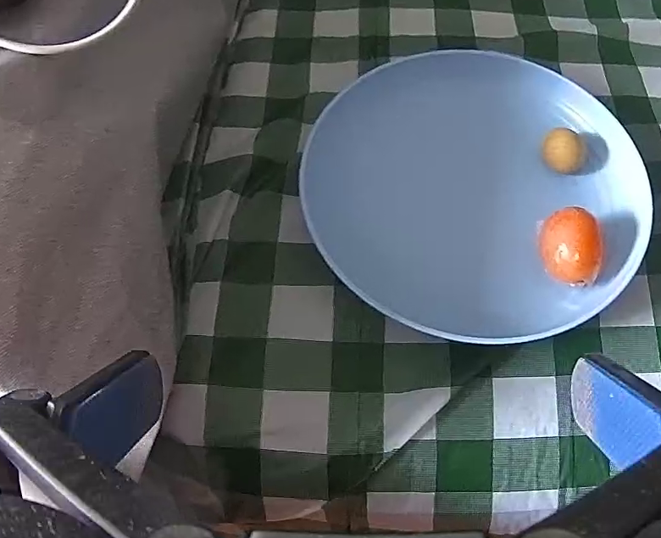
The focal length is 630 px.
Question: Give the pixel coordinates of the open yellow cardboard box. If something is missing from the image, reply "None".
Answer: None

Question: Which of pixel (500, 271) and the grey matte fabric-covered bulk is at the greater distance from the camera? Reply in plain English. If something is missing from the image, reply "None".
Answer: Between pixel (500, 271) and the grey matte fabric-covered bulk, the greater distance from the camera belongs to pixel (500, 271).

Question: Camera distance of pixel (367, 254) (centimeters)? Reply in plain English.
Answer: Pixel (367, 254) lies at roughly 32.8 centimeters from the camera.

Question: From where this photo was taken, how far away is pixel (9, 316) (centimeters)? Reply in plain English.
Answer: Pixel (9, 316) is at a depth of 21.8 centimeters.

